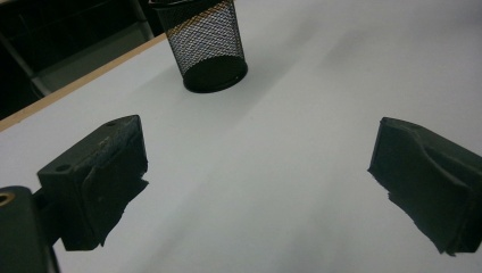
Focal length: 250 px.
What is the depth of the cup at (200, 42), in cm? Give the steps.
True size: about 7.6 cm
Opposite edges: (171, 48), (239, 34)
Size in pixels = sqrt((239 - 171)^2 + (48 - 34)^2) = 69 px
Depth = focal length * true size / size in pixels = 250 * 7.6 / 69 = 27.5 cm
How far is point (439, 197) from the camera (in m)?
0.065
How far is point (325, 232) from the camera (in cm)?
14.3
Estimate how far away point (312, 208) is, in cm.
15.6
